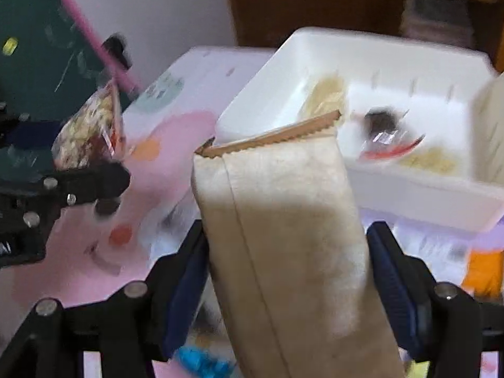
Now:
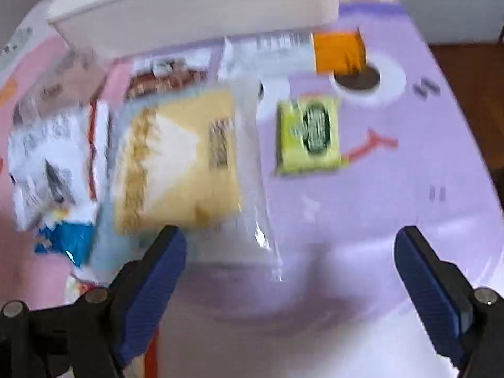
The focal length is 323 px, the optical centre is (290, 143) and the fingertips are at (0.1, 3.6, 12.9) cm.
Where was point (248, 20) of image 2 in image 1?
[419, 213]
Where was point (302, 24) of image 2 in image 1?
[464, 227]
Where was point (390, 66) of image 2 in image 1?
out of view
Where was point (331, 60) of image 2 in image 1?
[476, 281]
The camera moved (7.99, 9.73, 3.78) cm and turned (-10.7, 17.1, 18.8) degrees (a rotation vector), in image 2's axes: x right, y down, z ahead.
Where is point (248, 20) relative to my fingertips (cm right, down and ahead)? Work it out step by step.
Same point in image 1: (419, 213)
Lens distortion: too large to triangulate
Depth ~ 28.4 cm
Right of the camera ~ -3.9 cm
Down from the camera ~ -11.4 cm
From the fingertips = (right, down, depth) - fingertips = (-3.9, -11.4, 28.4) - (0.1, 3.6, 12.9) = (-4.0, -15.0, 15.5) cm
Between the fingers? no
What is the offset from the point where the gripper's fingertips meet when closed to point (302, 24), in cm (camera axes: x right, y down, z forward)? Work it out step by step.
Same point in image 1: (464, 227)
Lens distortion: too large to triangulate
Depth ~ 29.2 cm
Right of the camera ~ 1.1 cm
Down from the camera ~ -11.3 cm
From the fingertips = (right, down, depth) - fingertips = (1.1, -11.3, 29.2) - (0.1, 3.6, 12.9) = (1.0, -14.9, 16.3) cm
Between the fingers? no
